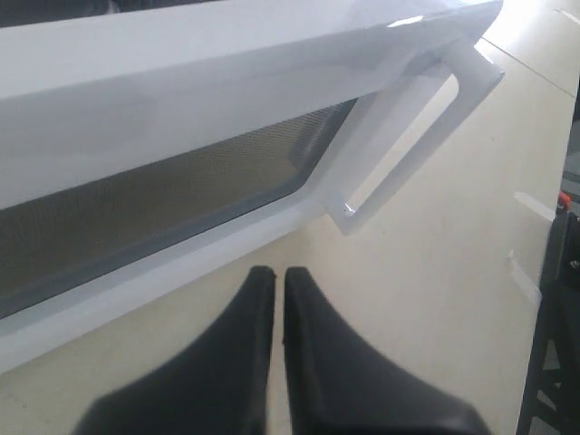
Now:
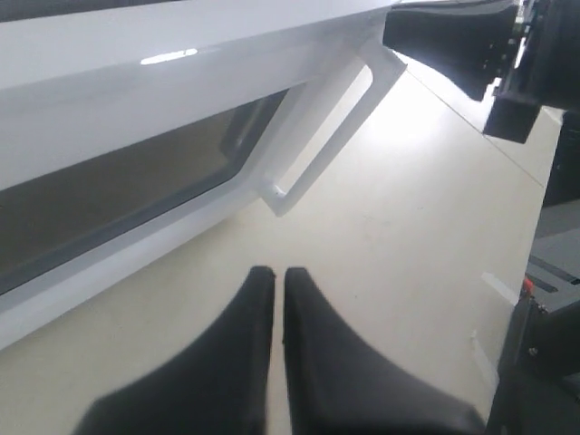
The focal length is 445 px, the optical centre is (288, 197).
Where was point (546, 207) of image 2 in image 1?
[575, 121]
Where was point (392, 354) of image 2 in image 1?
[428, 283]
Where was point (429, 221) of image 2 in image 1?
[453, 147]
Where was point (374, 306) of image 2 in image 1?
[405, 239]
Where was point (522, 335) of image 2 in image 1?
[562, 249]
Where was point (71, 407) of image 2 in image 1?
[120, 366]
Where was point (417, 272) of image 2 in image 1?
[446, 200]
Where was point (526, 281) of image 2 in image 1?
[562, 197]
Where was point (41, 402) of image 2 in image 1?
[91, 365]
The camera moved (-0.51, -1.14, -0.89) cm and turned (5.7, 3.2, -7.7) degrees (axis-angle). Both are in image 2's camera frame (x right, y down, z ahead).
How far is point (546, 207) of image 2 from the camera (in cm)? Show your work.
Same point in image 1: (575, 121)
Lens distortion: small
Corrected for the turn = (575, 121) rotated by (-5.7, -3.2, 7.7) degrees = (543, 203)
Disparity in y = 203 − 207 = -4 px, too small to triangulate
Depth by eye ≈ 130.6 cm
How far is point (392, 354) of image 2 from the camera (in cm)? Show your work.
Same point in image 1: (428, 283)
Lens distortion: small
Corrected for the turn = (428, 283) rotated by (-5.7, -3.2, 7.7) degrees = (389, 345)
Disparity in y = 345 − 354 = -9 px, too small to triangulate
Depth by eye ≈ 45.8 cm
